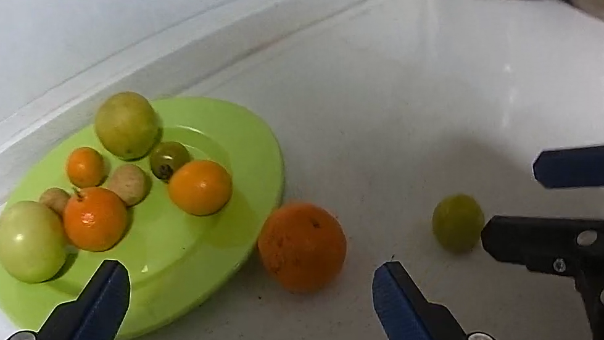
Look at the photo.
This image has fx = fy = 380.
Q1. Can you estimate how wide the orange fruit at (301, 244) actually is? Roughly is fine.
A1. That'd be about 0.04 m.

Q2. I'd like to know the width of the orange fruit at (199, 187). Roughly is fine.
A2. Best guess: 0.03 m.

